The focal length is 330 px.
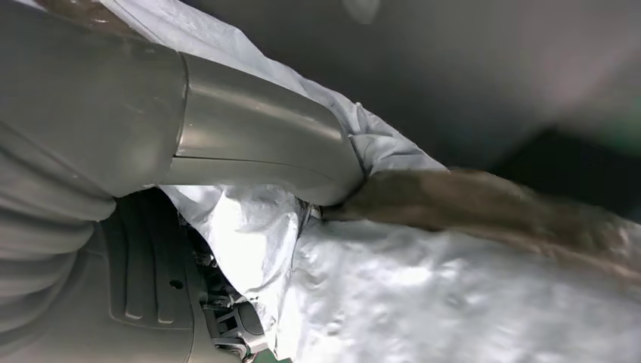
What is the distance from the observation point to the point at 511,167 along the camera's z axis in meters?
0.27

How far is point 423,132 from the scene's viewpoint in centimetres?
24.5

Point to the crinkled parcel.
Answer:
(423, 295)

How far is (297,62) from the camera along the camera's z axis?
194 mm
